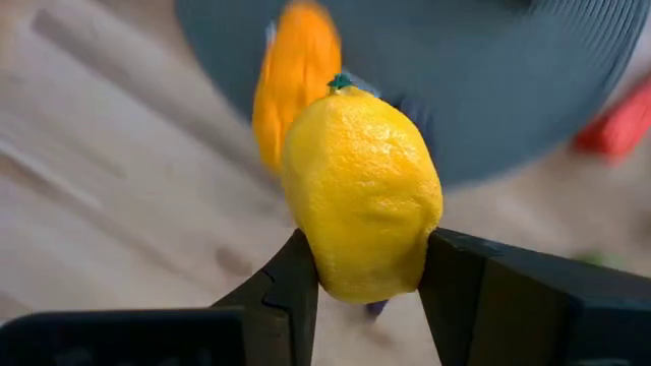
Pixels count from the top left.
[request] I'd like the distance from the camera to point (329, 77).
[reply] 21 cm
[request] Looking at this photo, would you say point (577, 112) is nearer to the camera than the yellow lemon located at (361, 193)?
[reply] Nope
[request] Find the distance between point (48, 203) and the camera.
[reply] 25 cm
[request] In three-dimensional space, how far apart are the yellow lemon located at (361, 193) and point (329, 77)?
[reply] 14 cm
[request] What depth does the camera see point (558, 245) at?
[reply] 27 cm
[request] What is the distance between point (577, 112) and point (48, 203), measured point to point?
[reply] 42 cm
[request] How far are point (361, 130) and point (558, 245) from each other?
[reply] 26 cm
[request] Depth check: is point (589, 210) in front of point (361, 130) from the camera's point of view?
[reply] Nope
